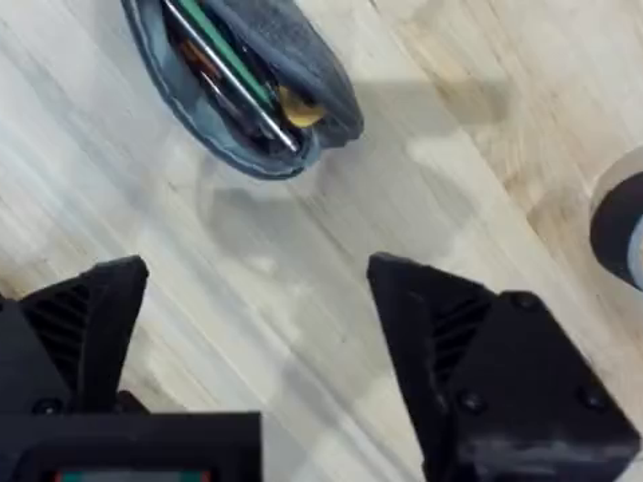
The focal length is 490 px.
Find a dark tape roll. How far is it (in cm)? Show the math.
Position in the image: (636, 201)
Opposite edges: (632, 176), (632, 285)
Size in pixels = 285 - 176 = 109 px
True size ~ 8.4 cm
Depth = focal length * true size / size in pixels = 490 * 8.4 / 109 = 37.8 cm
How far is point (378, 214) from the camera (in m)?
0.403
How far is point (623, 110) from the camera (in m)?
0.363
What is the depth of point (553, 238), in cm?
39.6
